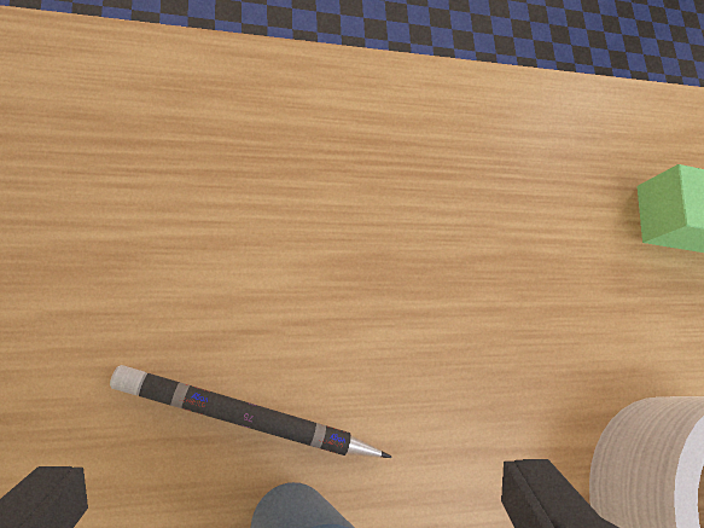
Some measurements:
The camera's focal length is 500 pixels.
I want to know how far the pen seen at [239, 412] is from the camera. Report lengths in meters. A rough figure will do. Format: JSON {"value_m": 0.20}
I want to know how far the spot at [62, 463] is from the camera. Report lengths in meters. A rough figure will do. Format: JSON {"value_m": 0.19}
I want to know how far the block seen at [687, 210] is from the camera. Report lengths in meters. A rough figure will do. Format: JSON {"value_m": 0.26}
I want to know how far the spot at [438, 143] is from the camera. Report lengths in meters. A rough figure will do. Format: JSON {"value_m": 0.27}
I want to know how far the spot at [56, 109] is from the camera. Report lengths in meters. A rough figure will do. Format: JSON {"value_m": 0.22}
